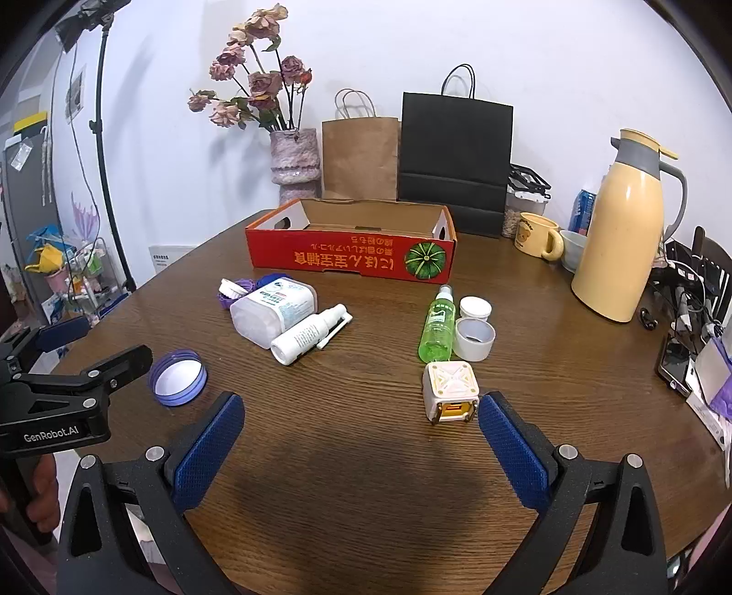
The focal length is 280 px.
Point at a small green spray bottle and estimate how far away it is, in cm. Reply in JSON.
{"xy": [435, 346], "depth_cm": 25.6}
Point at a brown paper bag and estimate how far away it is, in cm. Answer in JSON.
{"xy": [359, 147], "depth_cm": 60.8}
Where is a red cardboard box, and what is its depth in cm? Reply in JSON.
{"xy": [372, 238], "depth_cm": 37.9}
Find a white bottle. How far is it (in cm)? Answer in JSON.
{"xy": [306, 333], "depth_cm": 27.1}
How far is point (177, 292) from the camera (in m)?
0.390
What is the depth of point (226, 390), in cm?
23.8
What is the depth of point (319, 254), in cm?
41.1
